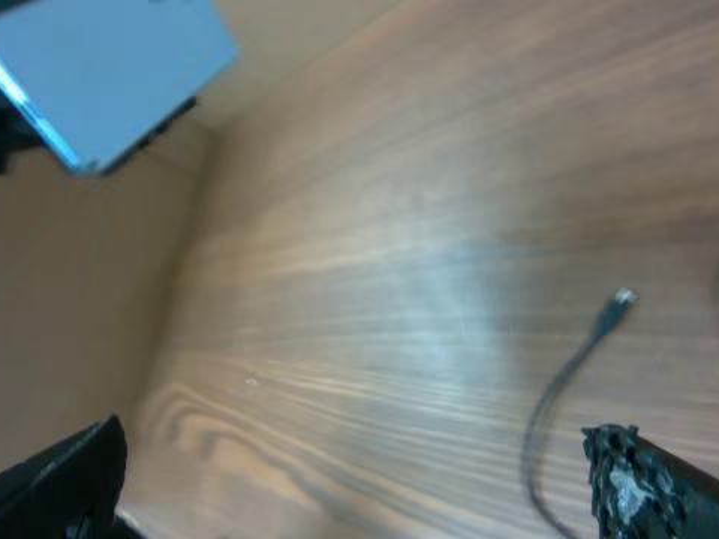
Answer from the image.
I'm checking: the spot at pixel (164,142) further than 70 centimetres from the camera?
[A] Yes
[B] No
[A]
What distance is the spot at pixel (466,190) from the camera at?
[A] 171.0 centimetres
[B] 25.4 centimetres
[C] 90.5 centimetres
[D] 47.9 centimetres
[D]
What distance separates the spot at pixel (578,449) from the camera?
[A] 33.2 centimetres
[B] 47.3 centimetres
[A]
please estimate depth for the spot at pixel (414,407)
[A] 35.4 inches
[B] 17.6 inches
[B]
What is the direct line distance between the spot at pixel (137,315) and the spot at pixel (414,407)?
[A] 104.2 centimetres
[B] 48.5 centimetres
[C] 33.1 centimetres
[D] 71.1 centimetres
[D]
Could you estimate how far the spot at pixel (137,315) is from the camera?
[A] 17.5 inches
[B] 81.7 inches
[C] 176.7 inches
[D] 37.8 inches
[D]
